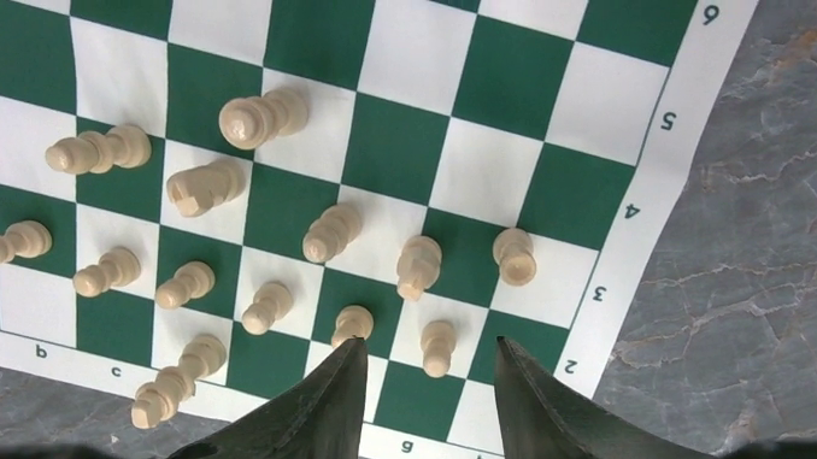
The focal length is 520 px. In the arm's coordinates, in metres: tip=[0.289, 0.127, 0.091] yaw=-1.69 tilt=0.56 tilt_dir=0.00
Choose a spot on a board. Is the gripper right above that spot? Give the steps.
Board: pixel (511, 113)
Where the gripper would land: (444, 272)
Gap right in the picture ≈ 0.026 m
Gap up in the picture ≈ 0.064 m
Picture right, in the arm's axes = (cos(yaw), sin(yaw)) = (cos(-1.69), sin(-1.69)) = (-0.119, -0.993)
Picture up, in the arm's axes = (-sin(yaw), cos(yaw)) = (0.993, -0.119)
Move = gap right × picture right + gap up × picture up = 0.026 × (-0.119, -0.993) + 0.064 × (0.993, -0.119) = (0.060, -0.033) m
Target = tip + move = (0.289, 0.127) + (0.060, -0.033) = (0.349, 0.094) m
Distance to move = √(0.060² + (-0.033)²) = 0.068 m
Lined up (within 0.02 m)? 0.068 ≥ 0.02, so no
